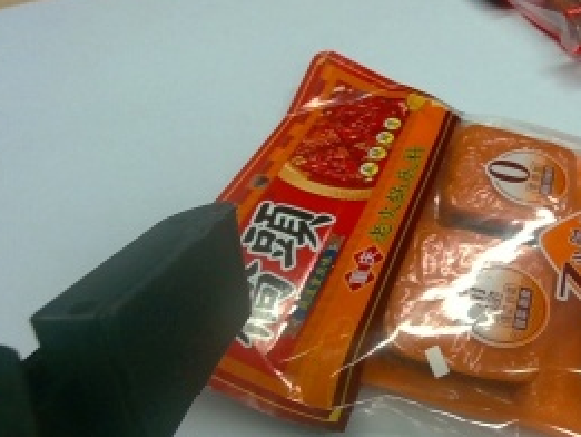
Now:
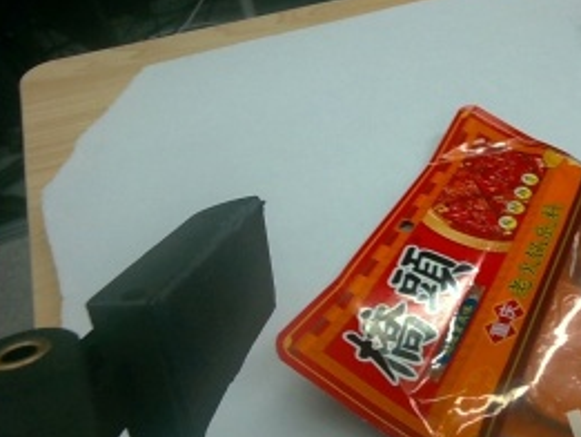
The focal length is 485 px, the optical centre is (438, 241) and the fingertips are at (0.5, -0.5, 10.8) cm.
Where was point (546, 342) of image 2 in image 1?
[407, 284]
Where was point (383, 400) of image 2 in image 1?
[234, 364]
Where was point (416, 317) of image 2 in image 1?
[270, 274]
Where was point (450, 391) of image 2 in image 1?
[308, 345]
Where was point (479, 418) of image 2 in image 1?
[339, 369]
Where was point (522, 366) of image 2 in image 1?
[380, 311]
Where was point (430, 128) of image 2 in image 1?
[289, 81]
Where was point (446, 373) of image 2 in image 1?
[303, 328]
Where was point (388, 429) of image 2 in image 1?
[238, 392]
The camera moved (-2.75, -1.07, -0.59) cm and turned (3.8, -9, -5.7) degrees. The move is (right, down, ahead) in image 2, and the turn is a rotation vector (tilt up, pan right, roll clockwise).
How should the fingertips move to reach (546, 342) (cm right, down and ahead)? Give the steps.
Same point in image 1: (407, 284)
Lens distortion: small
Corrected for the turn = (407, 284) rotated by (-3.8, 9, 5.7) degrees = (478, 317)
Shift in x = 478 - 546 = -68 px
Pixels from centre = 478 - 438 = 40 px
Depth = (focal length * move right - pixels from centre * move ahead) / shift = (485 * (-2.75) - 40 * (-0.59)) / (-68) = (-1333.75 - (-23.6)) / (-68) = -1310.15 / (-68) = 19.3 cm
Right of the camera = (x - centre x) * depth / focal length = (546 - 438) * 19.3 / 485 = 4.3 cm
Down from the camera = (y - centre y) * depth / focal length = (342 - 241) * 19.3 / 485 = 4.0 cm
From the fingertips = (right, down, depth) - fingertips = (4.3, 4.0, 19.3) - (0.5, -0.5, 10.8) = (3.8, 4.5, 8.5) cm
Between the fingers? no
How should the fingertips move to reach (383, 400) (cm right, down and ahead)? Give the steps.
Same point in image 1: (234, 364)
Lens distortion: small
Corrected for the turn = (234, 364) rotated by (-3.8, 9, 5.7) degrees = (304, 375)
Shift in x = 304 - 383 = -79 px
Pixels from centre = 304 - 438 = -134 px
Depth = (focal length * move right - pixels from centre * move ahead) / shift = (485 * (-2.75) - (-134) * (-0.59)) / (-79) = (-1333.75 - 79.06) / (-79) = -1412.81 / (-79) = 17.9 cm
Right of the camera = (x - centre x) * depth / focal length = (383 - 438) * 17.9 / 485 = -2.0 cm
Down from the camera = (y - centre y) * depth / focal length = (400 - 241) * 17.9 / 485 = 5.9 cm
From the fingertips = (right, down, depth) - fingertips = (-2.0, 5.9, 17.9) - (0.5, -0.5, 10.8) = (-2.5, 6.4, 7.1) cm
Between the fingers? no
